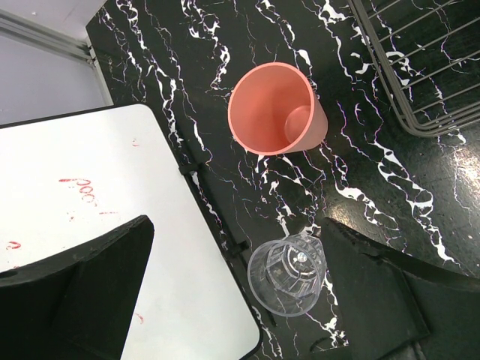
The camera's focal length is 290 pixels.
<question>The whiteboard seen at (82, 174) closer than 20 cm to the fingertips?
A) No
B) Yes</question>
<answer>A</answer>
<question>Give the horizontal offset in the image from the fingertips to the dish rack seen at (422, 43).
A) left by 20.2 cm
B) right by 20.2 cm</question>
<answer>B</answer>
<question>what's the side-to-side gap from the fingers to the salmon-pink cup
A) left by 4.8 cm
B) right by 4.8 cm</question>
<answer>B</answer>
